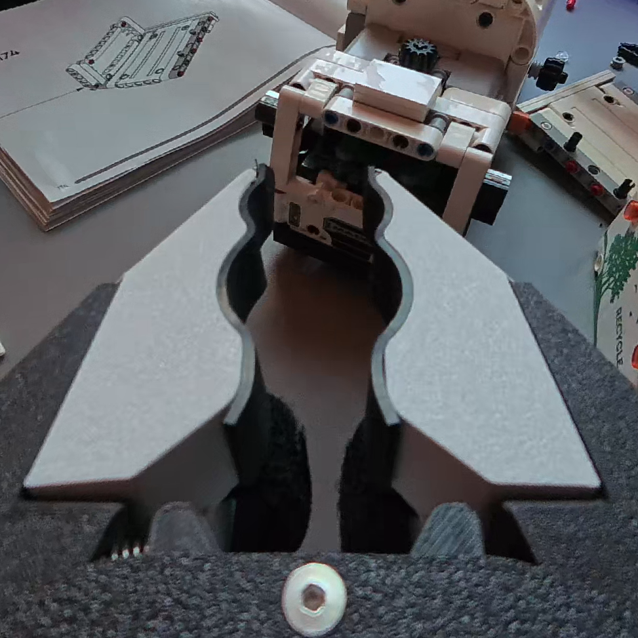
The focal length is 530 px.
In this photo, of the spot at (120, 345) and the spot at (531, 90), the more distant one is the spot at (531, 90).
In camera coordinates, the spot at (529, 300) has a depth of 9 cm.
From the spot at (398, 360) to the spot at (296, 15) it is 30 cm.
From the viewpoint of this photo, the spot at (136, 527) is 7 cm away.
The camera sees the spot at (296, 15) at a depth of 31 cm.
